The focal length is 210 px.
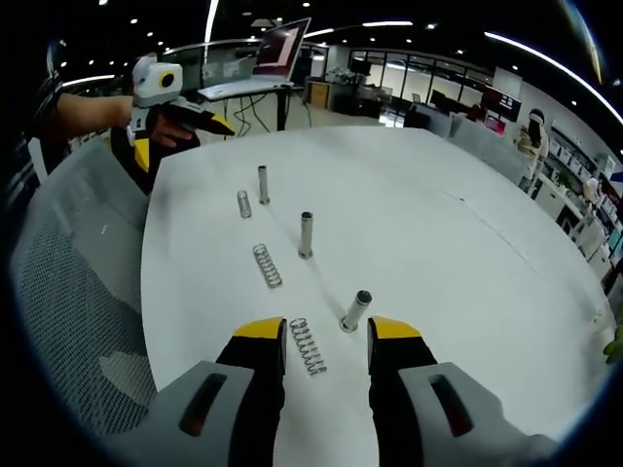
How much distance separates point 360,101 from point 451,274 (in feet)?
15.909

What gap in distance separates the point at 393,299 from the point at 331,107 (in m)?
4.793

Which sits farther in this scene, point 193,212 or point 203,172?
point 203,172

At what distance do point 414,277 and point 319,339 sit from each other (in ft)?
0.433

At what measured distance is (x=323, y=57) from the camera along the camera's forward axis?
398.5 centimetres

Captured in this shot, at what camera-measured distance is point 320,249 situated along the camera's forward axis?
9.55 inches

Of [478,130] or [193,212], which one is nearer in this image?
[193,212]

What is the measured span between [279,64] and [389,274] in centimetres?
69.5

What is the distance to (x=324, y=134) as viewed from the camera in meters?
0.593

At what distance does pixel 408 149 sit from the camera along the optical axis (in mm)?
601

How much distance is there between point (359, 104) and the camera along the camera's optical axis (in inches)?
157.93

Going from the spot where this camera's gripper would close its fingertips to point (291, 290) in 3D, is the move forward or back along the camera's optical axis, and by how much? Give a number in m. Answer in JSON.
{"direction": "forward", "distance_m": 0.072}

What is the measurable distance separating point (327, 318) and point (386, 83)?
229.99 inches

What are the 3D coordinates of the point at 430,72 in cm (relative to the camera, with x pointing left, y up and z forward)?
(-265.9, 380.9, 333.2)

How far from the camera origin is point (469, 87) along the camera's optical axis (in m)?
2.926

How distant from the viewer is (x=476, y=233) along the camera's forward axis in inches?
11.90

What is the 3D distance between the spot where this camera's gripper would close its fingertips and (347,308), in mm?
67

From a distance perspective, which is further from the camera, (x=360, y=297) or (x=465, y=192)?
(x=465, y=192)

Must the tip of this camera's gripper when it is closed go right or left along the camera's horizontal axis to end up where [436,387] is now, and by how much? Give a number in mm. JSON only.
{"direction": "right", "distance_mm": 37}

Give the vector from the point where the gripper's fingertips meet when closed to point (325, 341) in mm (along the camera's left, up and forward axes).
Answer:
(0, -36, 35)

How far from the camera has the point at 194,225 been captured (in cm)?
25.1

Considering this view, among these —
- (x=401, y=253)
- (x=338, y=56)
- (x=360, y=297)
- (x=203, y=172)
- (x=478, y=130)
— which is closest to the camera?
(x=360, y=297)

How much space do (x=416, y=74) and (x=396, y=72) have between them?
0.526 m

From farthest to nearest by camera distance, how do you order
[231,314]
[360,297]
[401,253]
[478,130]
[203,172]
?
[478,130] → [203,172] → [401,253] → [231,314] → [360,297]

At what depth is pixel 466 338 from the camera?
0.524ft

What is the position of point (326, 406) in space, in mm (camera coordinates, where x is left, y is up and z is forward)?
(-5, -138, 117)

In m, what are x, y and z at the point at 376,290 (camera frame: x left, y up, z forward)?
(-0.059, -0.064, 0.206)
